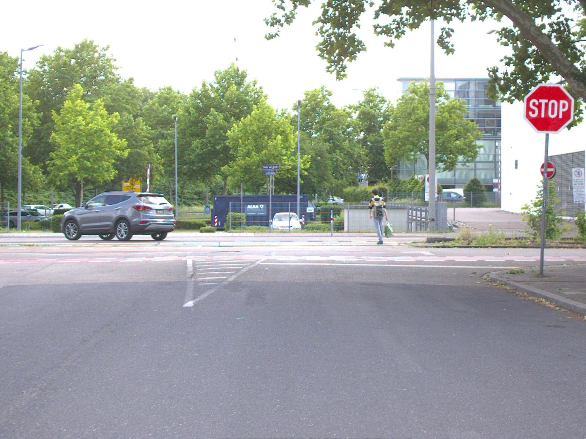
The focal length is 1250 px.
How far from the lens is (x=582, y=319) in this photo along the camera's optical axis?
16.3 m

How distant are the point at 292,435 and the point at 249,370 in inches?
106

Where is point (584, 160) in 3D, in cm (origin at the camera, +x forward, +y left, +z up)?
(6452, -1503, 305)

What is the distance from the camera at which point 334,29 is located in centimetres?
2917

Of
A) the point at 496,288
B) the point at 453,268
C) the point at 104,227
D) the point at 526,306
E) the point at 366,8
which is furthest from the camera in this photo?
the point at 104,227

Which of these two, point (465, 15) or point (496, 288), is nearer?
point (496, 288)

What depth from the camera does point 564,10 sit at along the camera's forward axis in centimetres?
2784

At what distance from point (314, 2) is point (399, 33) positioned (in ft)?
10.2

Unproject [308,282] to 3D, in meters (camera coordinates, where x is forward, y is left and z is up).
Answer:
(21.12, -0.25, -1.06)

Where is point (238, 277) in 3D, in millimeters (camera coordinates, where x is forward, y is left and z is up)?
(22530, 975, -1033)

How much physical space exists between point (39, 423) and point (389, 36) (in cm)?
2133

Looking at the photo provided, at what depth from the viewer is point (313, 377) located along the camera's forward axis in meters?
10.4

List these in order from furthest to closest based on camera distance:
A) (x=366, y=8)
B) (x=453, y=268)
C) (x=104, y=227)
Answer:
(x=104, y=227)
(x=366, y=8)
(x=453, y=268)

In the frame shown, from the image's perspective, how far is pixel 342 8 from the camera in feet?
94.3

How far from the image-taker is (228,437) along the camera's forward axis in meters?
7.88

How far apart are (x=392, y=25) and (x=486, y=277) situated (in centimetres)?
701

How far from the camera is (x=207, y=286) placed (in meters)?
20.3

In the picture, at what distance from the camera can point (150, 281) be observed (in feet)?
70.0

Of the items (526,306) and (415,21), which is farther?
(415,21)

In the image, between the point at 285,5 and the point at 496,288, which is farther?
the point at 285,5

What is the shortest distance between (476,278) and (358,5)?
768 centimetres

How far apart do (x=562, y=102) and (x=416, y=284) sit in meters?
4.37

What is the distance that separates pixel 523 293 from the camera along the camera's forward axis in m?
20.4
